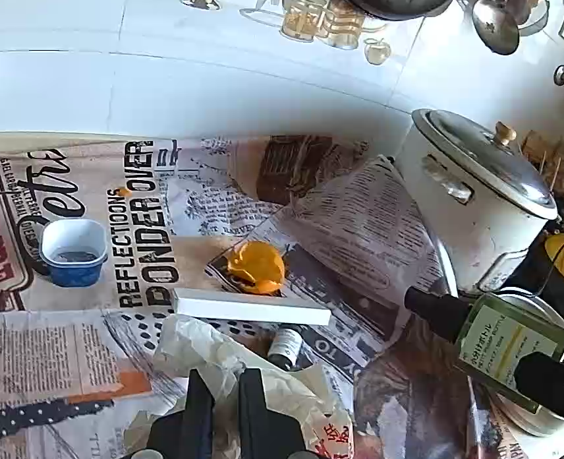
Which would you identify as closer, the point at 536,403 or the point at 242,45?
the point at 536,403

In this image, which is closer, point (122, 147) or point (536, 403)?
point (536, 403)

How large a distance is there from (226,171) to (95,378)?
40.0cm

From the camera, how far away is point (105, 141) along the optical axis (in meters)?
0.54

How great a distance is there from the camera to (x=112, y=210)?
1.582ft

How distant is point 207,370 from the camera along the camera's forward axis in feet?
0.36

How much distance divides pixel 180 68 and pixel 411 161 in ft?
1.11

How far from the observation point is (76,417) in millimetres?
268

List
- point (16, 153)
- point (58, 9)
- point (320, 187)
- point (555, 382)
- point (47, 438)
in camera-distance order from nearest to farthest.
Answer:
point (555, 382)
point (47, 438)
point (58, 9)
point (16, 153)
point (320, 187)

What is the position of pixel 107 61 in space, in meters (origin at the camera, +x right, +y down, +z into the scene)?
(-0.226, -0.234, 0.479)

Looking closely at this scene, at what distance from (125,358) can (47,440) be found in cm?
10.6

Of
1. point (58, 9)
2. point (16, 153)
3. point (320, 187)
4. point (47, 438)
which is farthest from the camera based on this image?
point (320, 187)

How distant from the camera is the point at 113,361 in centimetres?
32.2

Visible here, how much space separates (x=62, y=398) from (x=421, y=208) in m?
0.46

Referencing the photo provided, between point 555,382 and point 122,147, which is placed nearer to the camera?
point 555,382

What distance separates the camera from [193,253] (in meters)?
0.47

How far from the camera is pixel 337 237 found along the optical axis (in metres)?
0.53

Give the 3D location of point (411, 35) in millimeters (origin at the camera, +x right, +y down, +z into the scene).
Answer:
(218, -319, 589)

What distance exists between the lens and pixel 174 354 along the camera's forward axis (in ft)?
0.38

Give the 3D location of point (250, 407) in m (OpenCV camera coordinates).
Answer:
(-0.007, 0.043, 0.091)

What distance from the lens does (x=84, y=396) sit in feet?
0.94

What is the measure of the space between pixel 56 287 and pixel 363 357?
338 millimetres

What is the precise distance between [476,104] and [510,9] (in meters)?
0.23
